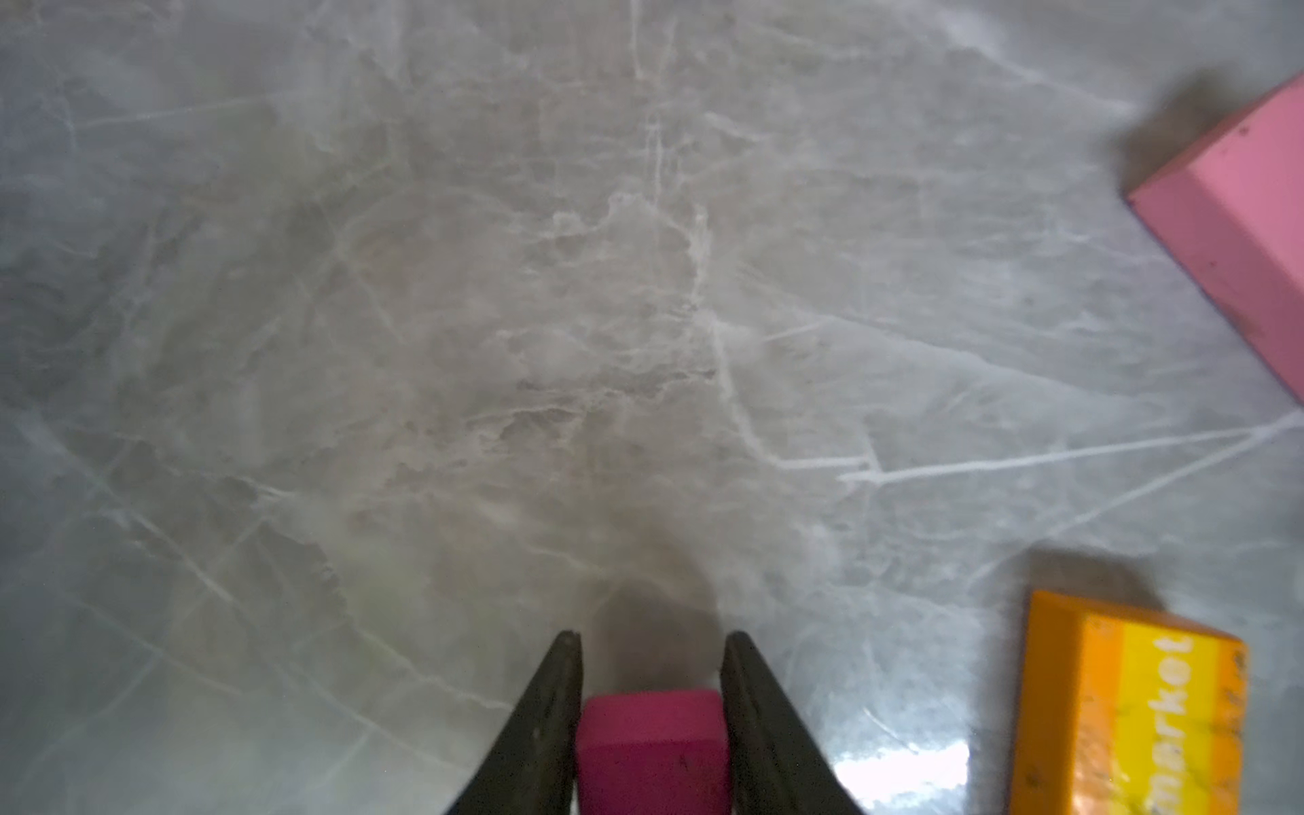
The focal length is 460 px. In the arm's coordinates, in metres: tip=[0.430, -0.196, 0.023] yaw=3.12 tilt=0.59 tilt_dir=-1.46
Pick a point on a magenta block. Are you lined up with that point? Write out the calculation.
Magenta block: pixel (653, 741)
Where the gripper would land: (652, 646)
Offset right in the image ≈ 0.001 m
Offset up in the image ≈ -0.009 m
Image right, in the arm's axes = (cos(yaw), sin(yaw)) = (cos(3.12), sin(3.12)) = (-1.000, 0.022)
Image up, in the arm's axes = (-sin(yaw), cos(yaw)) = (-0.022, -1.000)
Move = offset right * image right + offset up * image up = 0.001 * (-1.000, 0.022) + (-0.009) * (-0.022, -1.000) = (-0.001, 0.009) m
Target = tip + move = (0.430, -0.196) + (-0.001, 0.009) = (0.429, -0.187) m
Distance to move = sqrt((-0.001)^2 + 0.009^2) = 0.009 m
Lined up (within 0.02 m)? 0.009 < 0.02, so yes
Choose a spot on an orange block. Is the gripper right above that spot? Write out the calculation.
Orange block: pixel (1129, 714)
Where the gripper would land: (652, 646)
Offset right in the image ≈ 0.088 m
Offset up in the image ≈ -0.005 m
Image right, in the arm's axes = (cos(yaw), sin(yaw)) = (cos(3.12), sin(3.12)) = (-1.000, 0.022)
Image up, in the arm's axes = (-sin(yaw), cos(yaw)) = (-0.022, -1.000)
Move = offset right * image right + offset up * image up = 0.088 * (-1.000, 0.022) + (-0.005) * (-0.022, -1.000) = (-0.088, 0.007) m
Target = tip + move = (0.430, -0.196) + (-0.088, 0.007) = (0.342, -0.189) m
Distance to move = sqrt((-0.088)^2 + 0.007^2) = 0.088 m
Lined up (within 0.02 m)? 0.088 >= 0.02, so no
